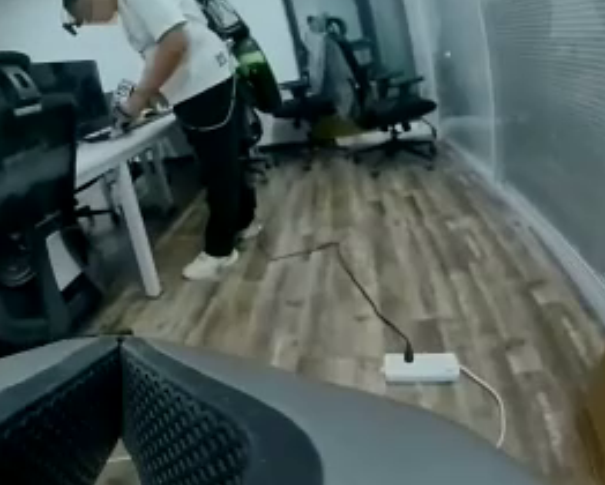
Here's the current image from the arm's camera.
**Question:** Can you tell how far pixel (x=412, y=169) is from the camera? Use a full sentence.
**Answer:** Pixel (x=412, y=169) appears at a camera distance of 2.69 m.

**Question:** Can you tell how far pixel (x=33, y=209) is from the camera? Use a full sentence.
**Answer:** Pixel (x=33, y=209) appears at a camera distance of 0.74 m.

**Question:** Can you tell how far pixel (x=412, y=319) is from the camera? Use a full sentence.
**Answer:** Pixel (x=412, y=319) appears at a camera distance of 1.40 m.

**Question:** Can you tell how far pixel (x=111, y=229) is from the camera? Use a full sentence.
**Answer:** Pixel (x=111, y=229) appears at a camera distance of 2.25 m.

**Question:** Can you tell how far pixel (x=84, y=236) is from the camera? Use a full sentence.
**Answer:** Pixel (x=84, y=236) appears at a camera distance of 0.96 m.

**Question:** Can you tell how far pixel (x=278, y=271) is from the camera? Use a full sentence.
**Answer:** Pixel (x=278, y=271) appears at a camera distance of 1.75 m.

